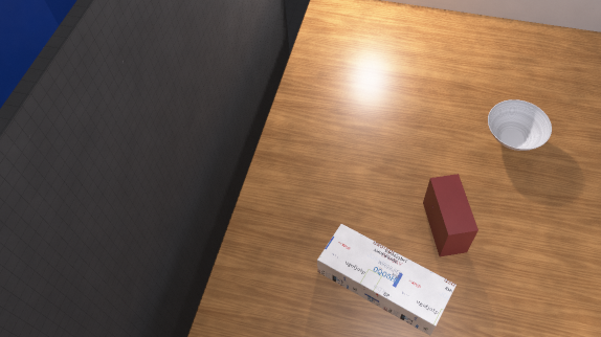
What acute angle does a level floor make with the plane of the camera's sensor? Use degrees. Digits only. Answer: 33
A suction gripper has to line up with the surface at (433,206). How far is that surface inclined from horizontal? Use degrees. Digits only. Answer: 89
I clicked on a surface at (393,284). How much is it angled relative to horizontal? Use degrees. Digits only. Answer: 0
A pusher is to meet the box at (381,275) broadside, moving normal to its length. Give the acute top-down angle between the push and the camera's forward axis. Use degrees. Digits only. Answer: 33
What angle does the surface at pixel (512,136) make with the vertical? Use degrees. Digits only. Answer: 90
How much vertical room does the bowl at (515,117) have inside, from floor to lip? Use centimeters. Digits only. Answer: 5.1
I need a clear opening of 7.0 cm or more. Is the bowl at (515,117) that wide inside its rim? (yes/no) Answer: Yes.
